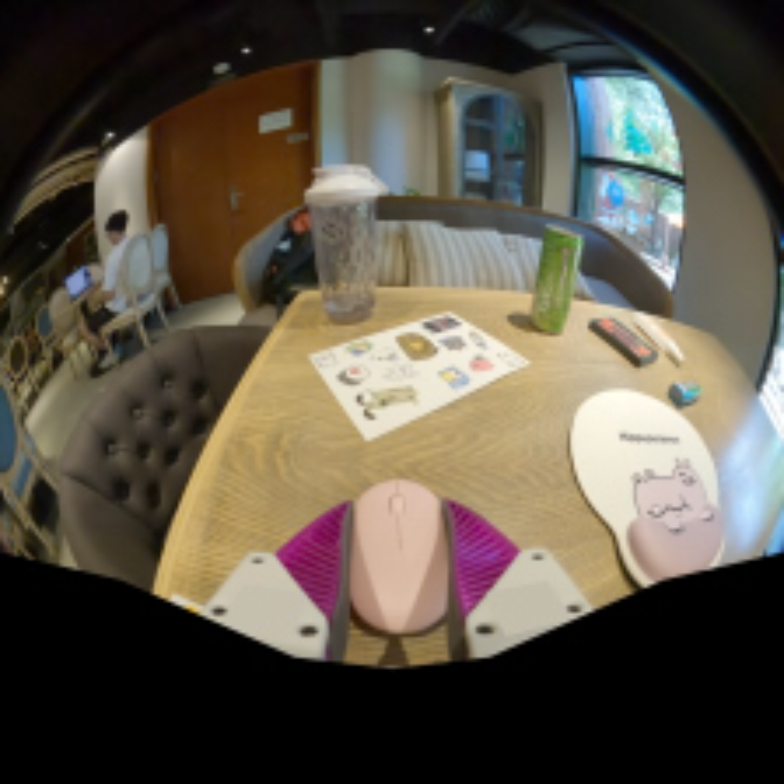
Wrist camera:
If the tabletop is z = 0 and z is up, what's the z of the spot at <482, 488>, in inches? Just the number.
0.0
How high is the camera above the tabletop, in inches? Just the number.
7.7
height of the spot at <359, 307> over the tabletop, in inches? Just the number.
0.8
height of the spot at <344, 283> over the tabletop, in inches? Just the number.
2.3
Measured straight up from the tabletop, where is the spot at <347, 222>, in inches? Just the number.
5.5
